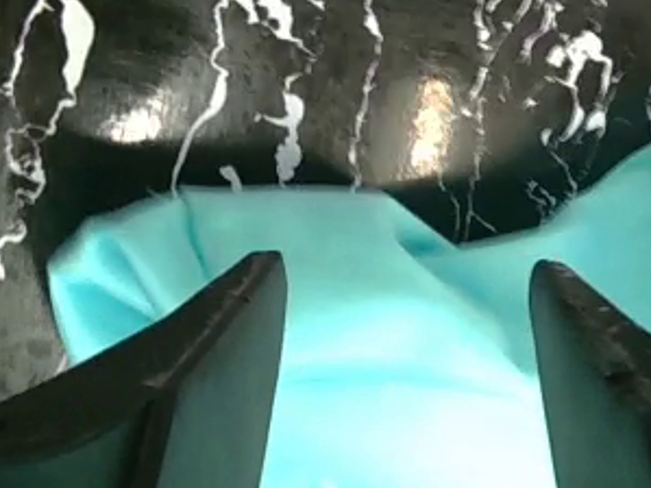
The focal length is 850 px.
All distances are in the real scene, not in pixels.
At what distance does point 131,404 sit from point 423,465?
0.230 meters

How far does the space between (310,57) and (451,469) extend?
0.495 ft

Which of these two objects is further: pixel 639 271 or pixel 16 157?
pixel 639 271

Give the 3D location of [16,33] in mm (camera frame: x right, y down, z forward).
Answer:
(-84, -58, 239)

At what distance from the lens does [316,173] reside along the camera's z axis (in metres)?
0.287

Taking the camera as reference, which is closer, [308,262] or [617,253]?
[308,262]

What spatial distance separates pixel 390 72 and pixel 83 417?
22.0 centimetres

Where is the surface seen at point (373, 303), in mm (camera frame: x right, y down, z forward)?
(15, 18, 260)

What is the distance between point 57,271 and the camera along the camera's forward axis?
249 millimetres

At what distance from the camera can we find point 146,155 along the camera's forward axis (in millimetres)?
264

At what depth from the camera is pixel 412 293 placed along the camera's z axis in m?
0.264

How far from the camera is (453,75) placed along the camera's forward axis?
293 mm

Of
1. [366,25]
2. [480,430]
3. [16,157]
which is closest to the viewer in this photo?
[16,157]

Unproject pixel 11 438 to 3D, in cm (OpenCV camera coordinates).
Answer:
(-2.5, 1.6, 7.3)

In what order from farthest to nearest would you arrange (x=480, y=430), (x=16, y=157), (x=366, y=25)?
(x=480, y=430), (x=366, y=25), (x=16, y=157)

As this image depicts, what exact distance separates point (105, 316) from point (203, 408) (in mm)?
161

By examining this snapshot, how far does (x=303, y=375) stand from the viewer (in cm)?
27.0

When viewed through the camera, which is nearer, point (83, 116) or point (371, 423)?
point (83, 116)

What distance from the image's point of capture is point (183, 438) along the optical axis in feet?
0.301

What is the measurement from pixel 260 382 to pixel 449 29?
189mm

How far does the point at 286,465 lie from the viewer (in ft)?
0.952

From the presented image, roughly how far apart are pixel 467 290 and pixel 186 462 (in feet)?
0.646

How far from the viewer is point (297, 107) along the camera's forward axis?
0.905 ft
